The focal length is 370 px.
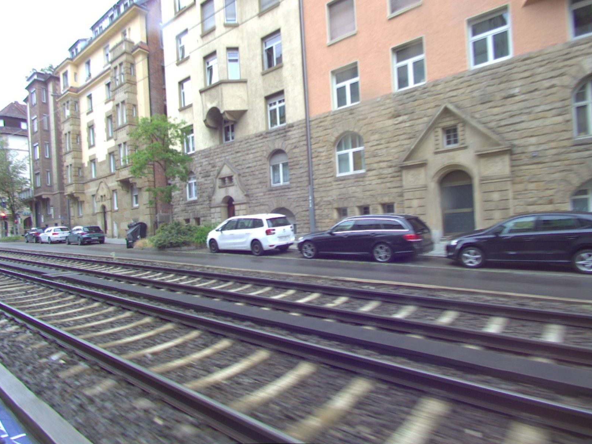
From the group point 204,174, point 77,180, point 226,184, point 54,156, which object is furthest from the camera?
point 54,156

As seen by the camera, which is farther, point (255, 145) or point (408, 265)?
point (255, 145)

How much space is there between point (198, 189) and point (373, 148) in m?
13.1

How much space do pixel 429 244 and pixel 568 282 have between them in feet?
14.9

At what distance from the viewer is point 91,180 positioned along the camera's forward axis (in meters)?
35.7

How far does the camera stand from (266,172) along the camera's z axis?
21.2m

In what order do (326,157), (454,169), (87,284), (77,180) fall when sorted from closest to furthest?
(87,284)
(454,169)
(326,157)
(77,180)

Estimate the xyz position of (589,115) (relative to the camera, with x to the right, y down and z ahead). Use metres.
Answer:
(9.62, -3.39, 12.51)

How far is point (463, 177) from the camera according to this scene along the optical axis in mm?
15217

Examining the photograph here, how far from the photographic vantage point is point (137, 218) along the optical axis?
99.8ft

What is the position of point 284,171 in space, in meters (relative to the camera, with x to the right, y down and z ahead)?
(-0.67, -2.81, 21.07)

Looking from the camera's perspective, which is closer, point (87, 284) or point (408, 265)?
point (87, 284)

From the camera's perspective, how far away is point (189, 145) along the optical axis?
87.5 feet

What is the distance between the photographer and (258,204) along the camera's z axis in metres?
21.5

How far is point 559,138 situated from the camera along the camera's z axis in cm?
1275

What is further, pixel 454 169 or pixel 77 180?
pixel 77 180

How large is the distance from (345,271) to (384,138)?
29.1 ft

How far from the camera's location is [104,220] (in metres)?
34.8

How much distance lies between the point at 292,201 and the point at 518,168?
1039 centimetres

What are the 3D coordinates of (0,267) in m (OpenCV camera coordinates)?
(-11.66, 1.75, 14.08)

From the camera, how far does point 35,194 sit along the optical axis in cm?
4386

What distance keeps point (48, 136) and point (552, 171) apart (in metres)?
49.4

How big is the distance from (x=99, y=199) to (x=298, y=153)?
80.0ft
